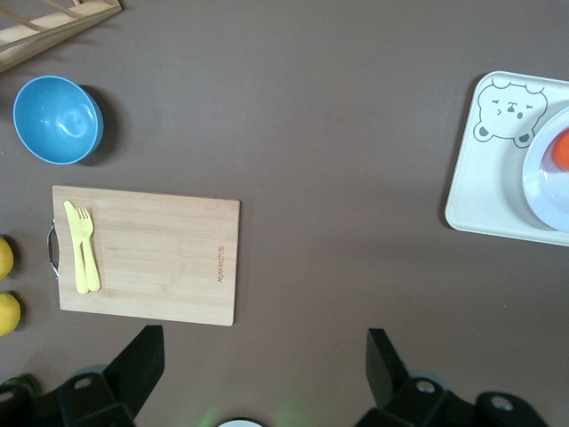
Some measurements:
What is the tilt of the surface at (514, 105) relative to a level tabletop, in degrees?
0°
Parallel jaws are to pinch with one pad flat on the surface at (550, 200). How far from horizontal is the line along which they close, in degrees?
89°
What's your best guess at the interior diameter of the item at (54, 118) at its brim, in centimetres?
12.4 cm
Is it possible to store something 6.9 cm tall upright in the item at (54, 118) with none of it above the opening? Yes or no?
no
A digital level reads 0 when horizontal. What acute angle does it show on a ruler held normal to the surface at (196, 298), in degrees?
90°
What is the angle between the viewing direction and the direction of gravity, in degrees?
11°
